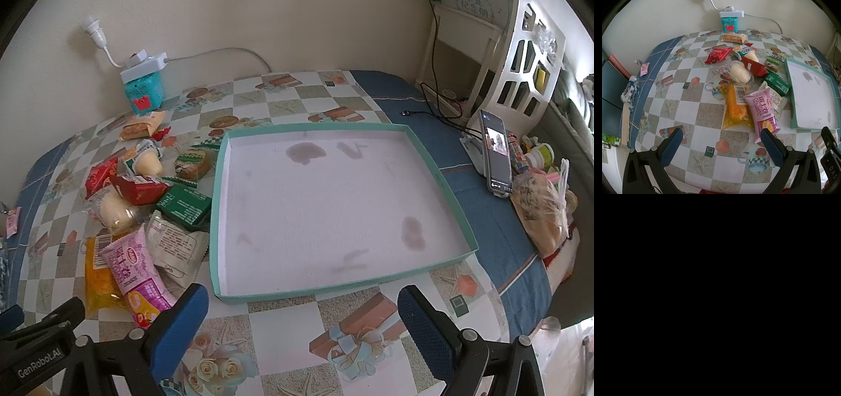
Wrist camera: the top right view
> So how far away from us is the purple Swiss roll pack seen at (764, 111) in this picture?
[A] 4 inches
[B] 6 inches
B
> So how far away from us is pixel (696, 125) in this picture?
[A] 2 inches
[B] 9 inches
[C] 4 inches
[D] 1 inch
B
> So how far away from us is the teal tin seen at (729, 24) in this picture?
[A] 13 inches
[B] 20 inches
A
> So how far away from us is pixel (777, 131) in this picture?
[A] 5 inches
[B] 7 inches
B
> So how far away from us is the yellow cake pack seen at (736, 109) in this picture?
[A] 7 inches
[B] 10 inches
A
> So how far away from us is pixel (770, 135) in this picture?
[A] 5 inches
[B] 2 inches
[C] 3 inches
C
> So how far away from us is pixel (741, 51) in this picture?
[A] 17 inches
[B] 10 inches
B
> Give the depth of pixel (676, 125) relative to the camera.
[A] 2 inches
[B] 5 inches
[C] 9 inches
[D] 17 inches
C
